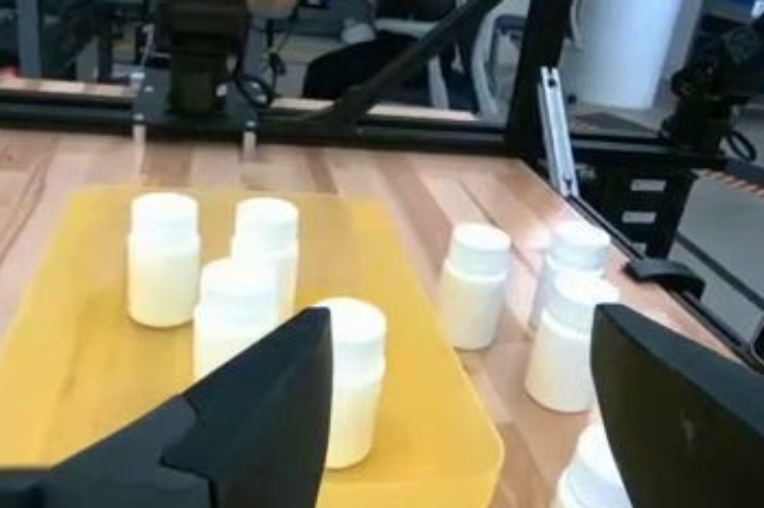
The lateral correction needed for the bottle at 476,266 is to the right.
The bottle at 476,266 lies ahead of the gripper tips, along the gripper axis, by 28.6cm.
